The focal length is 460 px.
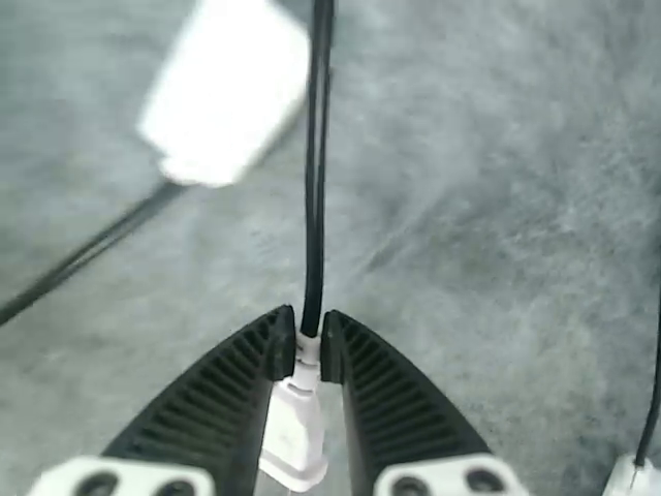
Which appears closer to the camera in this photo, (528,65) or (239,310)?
(528,65)

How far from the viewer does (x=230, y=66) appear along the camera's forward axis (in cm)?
12.0

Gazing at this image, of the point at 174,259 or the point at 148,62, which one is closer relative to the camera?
the point at 148,62

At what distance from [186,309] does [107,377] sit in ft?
0.147

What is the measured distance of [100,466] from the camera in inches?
2.86

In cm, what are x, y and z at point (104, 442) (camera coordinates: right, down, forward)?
(-9.6, 8.0, 19.2)

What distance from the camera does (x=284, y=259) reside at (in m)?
0.164

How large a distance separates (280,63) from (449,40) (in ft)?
0.174

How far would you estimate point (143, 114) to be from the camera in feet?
0.477

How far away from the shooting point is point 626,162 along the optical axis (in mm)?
152

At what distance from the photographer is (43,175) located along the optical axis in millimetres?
153

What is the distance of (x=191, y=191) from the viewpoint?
155 mm

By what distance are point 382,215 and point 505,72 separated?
57 millimetres

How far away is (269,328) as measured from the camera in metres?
0.117

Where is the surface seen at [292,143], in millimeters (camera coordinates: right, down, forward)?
(-15, -34, 149)

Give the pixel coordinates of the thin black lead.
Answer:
(313, 155)

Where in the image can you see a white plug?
(293, 424)

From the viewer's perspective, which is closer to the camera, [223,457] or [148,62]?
[223,457]

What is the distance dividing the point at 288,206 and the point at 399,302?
53mm
